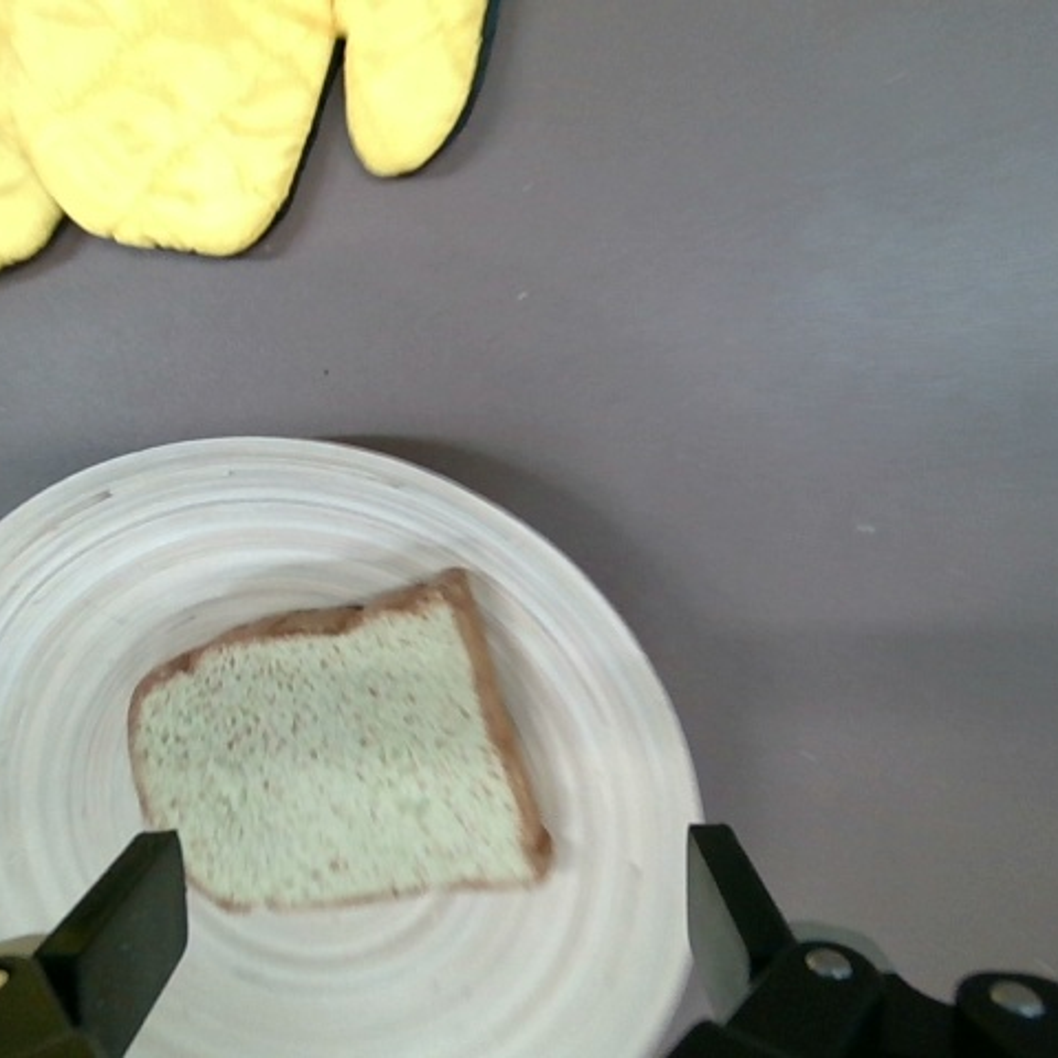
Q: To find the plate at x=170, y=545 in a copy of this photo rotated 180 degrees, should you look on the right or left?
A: right
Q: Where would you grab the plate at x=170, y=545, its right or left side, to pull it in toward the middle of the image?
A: right
